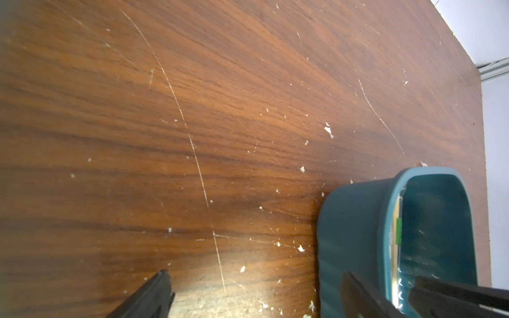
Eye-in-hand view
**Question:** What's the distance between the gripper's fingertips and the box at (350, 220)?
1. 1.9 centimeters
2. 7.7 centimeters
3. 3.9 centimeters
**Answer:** 2

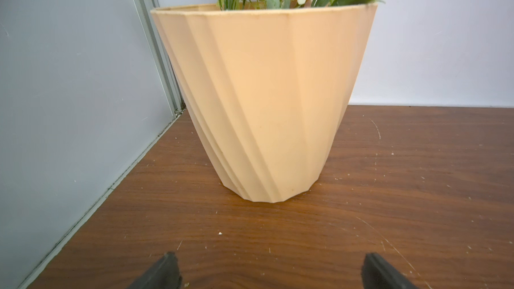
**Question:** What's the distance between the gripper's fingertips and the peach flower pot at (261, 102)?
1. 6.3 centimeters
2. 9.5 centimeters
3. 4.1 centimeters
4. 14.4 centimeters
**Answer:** 2

